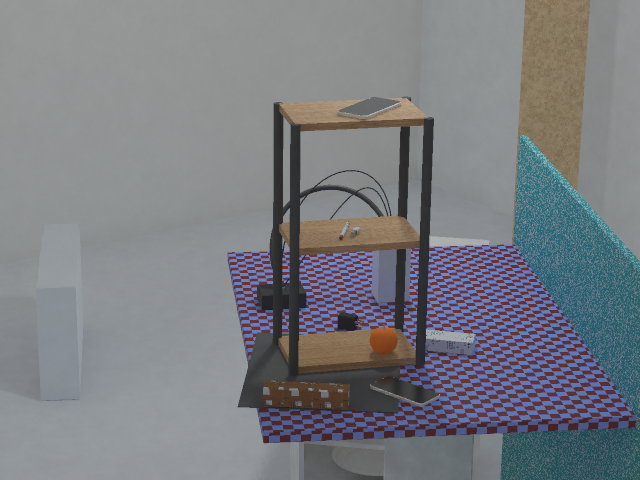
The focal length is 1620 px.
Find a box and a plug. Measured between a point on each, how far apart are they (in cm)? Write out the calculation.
Box: pixel (306, 395), depth: about 342.6 cm
Plug: pixel (348, 321), depth: about 384.5 cm
Offset in the image plane: about 16.6 cm
Depth offset = 384.5 - 342.6 = 41.9 cm
Distance = sqrt(offset in the image plane^2 + depth offset^2) = sqrt(16.6^2 + 41.9^2) = 45.1 cm
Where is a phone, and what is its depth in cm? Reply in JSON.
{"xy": [369, 108], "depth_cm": 351.9}
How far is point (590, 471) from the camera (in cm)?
378.0
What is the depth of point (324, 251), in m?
3.527
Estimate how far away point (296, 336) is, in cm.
356.6
